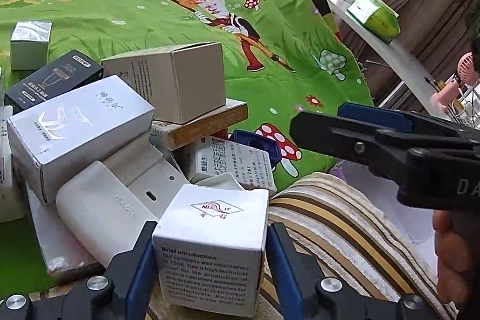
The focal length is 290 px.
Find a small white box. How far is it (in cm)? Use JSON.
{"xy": [208, 238], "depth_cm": 9.9}
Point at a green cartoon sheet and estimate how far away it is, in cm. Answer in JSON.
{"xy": [113, 2], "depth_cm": 37.9}
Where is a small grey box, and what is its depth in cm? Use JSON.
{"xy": [30, 38], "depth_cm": 21.7}
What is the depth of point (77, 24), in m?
0.312
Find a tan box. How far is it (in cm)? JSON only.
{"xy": [183, 80], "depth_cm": 18.6}
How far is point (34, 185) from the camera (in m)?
0.136
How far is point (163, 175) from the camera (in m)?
0.190
